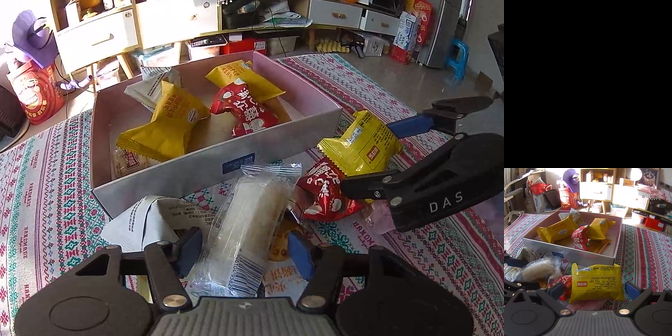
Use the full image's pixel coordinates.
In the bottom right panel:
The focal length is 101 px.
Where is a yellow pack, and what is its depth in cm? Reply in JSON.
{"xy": [597, 282], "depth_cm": 13.3}
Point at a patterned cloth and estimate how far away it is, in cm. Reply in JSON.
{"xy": [656, 255], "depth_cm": 25.5}
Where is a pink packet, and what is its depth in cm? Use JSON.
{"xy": [586, 305], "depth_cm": 13.7}
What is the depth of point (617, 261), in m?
0.238
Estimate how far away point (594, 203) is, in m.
1.101
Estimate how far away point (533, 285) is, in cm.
14.2
